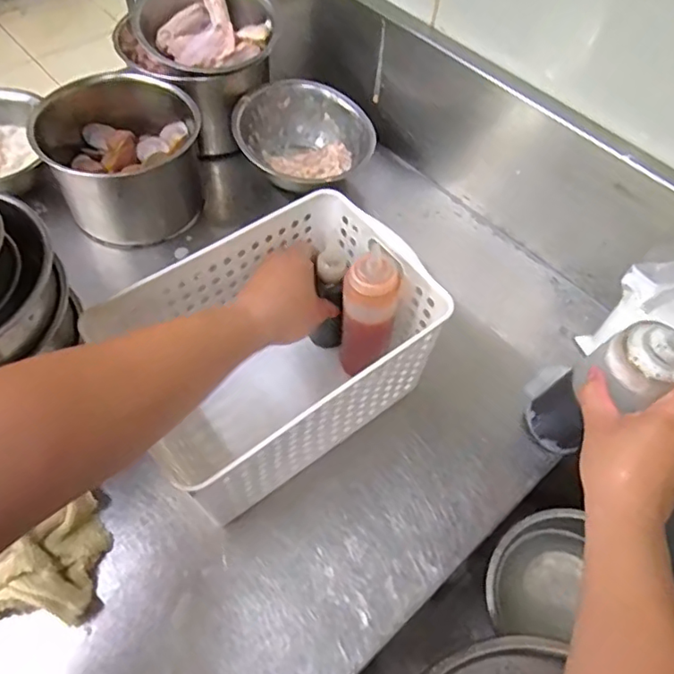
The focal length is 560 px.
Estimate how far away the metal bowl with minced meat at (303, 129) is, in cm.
71.9
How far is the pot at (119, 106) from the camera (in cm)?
66.7
